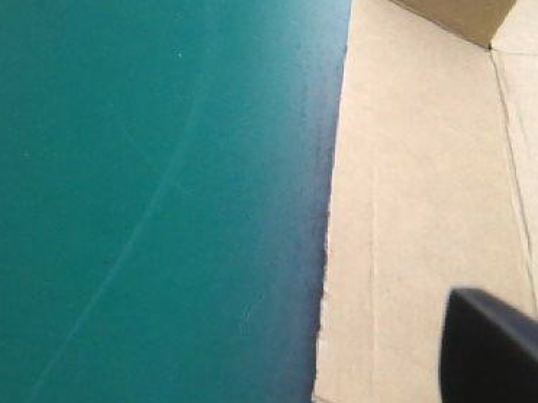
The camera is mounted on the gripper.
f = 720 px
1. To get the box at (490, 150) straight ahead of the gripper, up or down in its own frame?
down
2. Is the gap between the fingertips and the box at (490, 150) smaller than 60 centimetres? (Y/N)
Y
